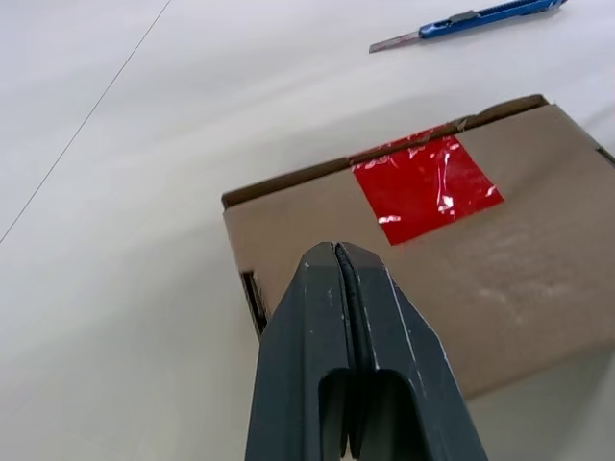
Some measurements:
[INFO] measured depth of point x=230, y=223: 5.1 inches.
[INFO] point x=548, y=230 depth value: 4.5 inches.
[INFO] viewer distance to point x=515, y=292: 4.1 inches.
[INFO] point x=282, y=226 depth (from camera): 4.9 inches.
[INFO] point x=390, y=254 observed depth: 4.6 inches.
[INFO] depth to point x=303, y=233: 4.8 inches.
